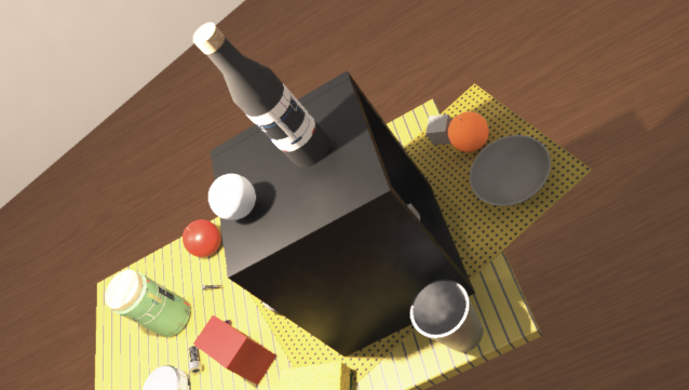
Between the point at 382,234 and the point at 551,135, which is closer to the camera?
the point at 382,234

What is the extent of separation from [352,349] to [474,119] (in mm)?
441

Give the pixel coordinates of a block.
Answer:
[234,350]

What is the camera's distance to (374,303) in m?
1.00

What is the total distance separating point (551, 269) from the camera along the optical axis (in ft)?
6.30

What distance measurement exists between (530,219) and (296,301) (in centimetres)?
40.1

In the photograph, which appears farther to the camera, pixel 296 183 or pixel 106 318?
pixel 106 318

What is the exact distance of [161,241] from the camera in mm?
2825

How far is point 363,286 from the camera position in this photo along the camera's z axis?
3.165ft

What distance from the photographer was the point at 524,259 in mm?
1977

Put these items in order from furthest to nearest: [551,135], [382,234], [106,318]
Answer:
[551,135], [106,318], [382,234]

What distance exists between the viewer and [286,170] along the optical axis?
36.59 inches

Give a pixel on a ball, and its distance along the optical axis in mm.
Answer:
[232, 197], 877 mm

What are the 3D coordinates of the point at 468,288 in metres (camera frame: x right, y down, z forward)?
(0.192, 0.146, 1.035)

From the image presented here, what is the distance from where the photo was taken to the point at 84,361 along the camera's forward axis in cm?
267.5

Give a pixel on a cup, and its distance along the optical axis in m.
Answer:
(445, 313), 1.029 m

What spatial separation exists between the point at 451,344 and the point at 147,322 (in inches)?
23.57

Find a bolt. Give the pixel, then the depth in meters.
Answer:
(194, 361), 1.233 meters

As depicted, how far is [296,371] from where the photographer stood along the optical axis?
109.0 cm

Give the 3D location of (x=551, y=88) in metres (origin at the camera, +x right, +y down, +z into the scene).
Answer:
(0.702, -0.363, 2.256)

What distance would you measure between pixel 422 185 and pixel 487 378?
893 millimetres
